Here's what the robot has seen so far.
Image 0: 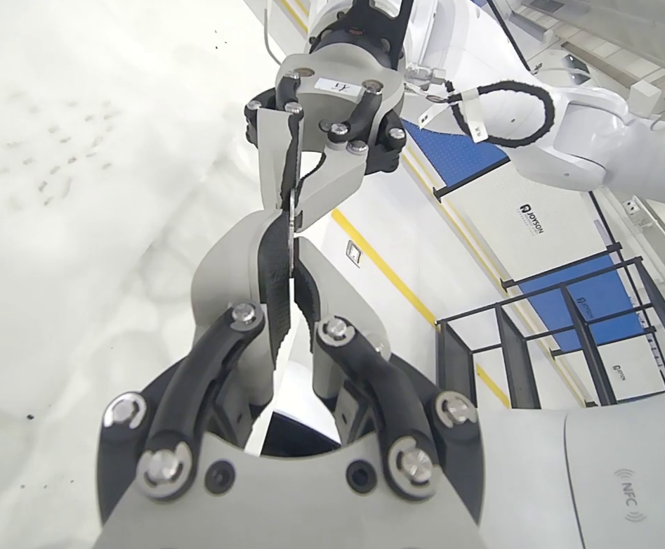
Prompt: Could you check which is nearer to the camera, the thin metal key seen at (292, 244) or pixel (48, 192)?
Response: The thin metal key seen at (292, 244)

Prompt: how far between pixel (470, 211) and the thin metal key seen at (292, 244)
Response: ~423.9 cm

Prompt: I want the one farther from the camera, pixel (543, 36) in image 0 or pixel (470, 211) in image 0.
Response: Pixel (543, 36) in image 0

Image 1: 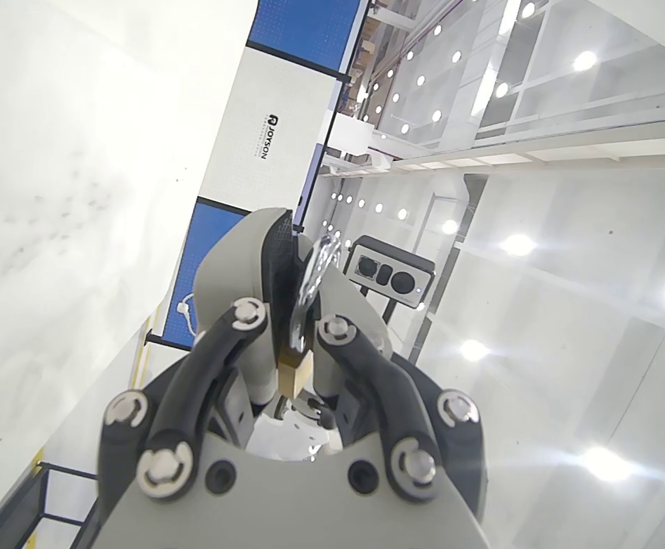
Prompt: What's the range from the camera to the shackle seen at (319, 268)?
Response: ~11.7 cm

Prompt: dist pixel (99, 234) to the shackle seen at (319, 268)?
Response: ~24.4 cm

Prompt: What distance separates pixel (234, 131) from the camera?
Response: ~293.1 cm

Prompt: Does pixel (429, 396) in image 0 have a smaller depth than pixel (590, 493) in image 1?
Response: Yes

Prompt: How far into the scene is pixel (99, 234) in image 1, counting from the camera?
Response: ~26.2 cm

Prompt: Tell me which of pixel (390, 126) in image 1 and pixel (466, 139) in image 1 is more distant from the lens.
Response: Pixel (390, 126) in image 1

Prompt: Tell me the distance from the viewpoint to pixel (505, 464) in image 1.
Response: ~402.8 cm

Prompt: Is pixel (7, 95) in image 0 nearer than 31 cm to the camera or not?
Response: Yes

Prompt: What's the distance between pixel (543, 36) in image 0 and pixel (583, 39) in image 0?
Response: ~54.4 cm

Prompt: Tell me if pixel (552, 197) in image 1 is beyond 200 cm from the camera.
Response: Yes

